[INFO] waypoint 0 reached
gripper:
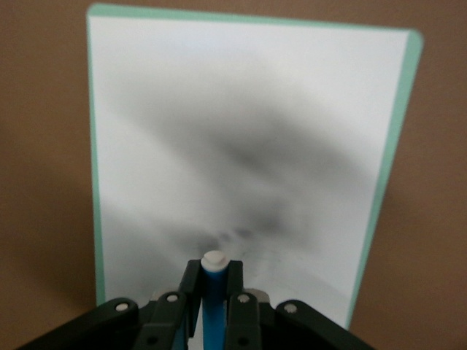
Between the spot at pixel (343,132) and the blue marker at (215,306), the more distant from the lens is the spot at pixel (343,132).
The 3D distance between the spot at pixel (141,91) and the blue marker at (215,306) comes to 15.2 cm.
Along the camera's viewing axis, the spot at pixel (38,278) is 26.0 cm out.
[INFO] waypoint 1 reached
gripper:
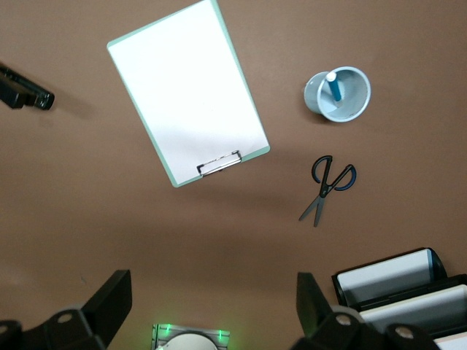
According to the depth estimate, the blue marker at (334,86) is 47.4 cm from the camera.
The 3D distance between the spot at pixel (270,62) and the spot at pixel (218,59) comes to 10.0 cm.
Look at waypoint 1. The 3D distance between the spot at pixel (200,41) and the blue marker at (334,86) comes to 26.1 cm.
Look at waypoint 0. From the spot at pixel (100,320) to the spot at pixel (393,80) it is 20.7 cm.
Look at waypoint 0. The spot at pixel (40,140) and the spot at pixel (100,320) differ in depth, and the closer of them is the spot at pixel (100,320).
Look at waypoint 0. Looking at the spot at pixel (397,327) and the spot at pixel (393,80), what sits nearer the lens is the spot at pixel (393,80).
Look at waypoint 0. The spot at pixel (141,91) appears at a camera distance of 20.3 cm.
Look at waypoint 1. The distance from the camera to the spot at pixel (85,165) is 59.5 cm.
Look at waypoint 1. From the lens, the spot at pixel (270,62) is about 54.4 cm away.
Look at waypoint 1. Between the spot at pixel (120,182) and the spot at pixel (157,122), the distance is 15.6 cm.
